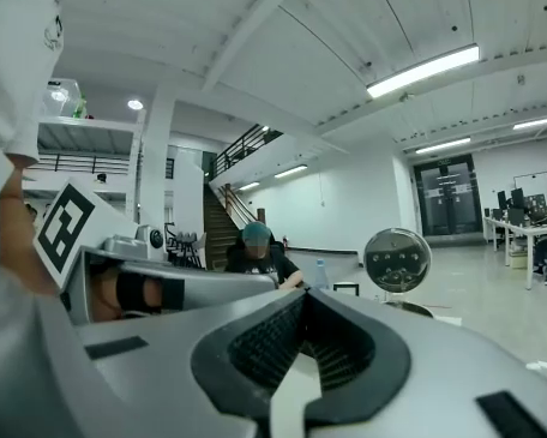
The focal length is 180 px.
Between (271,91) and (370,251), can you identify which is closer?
(370,251)

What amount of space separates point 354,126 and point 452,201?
3.711m

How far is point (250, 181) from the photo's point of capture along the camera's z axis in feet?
21.084

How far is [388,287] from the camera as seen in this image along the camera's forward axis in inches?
11.39

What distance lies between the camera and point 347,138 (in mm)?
3451

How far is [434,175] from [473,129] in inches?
79.00

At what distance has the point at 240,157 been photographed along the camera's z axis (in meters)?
5.944

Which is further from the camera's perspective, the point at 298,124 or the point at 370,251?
the point at 298,124

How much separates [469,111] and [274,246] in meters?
4.010

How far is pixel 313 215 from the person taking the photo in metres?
4.727

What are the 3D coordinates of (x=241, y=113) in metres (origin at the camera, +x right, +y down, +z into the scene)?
(-0.469, -1.392, 2.219)

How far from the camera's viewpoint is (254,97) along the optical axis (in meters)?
2.209

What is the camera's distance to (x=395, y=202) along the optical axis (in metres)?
3.034

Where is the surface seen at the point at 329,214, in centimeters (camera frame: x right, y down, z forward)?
(136.8, -10.8, 432.4)

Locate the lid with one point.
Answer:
(398,259)

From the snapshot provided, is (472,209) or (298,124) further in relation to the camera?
(472,209)

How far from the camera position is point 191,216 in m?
3.857

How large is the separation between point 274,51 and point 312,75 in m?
0.568
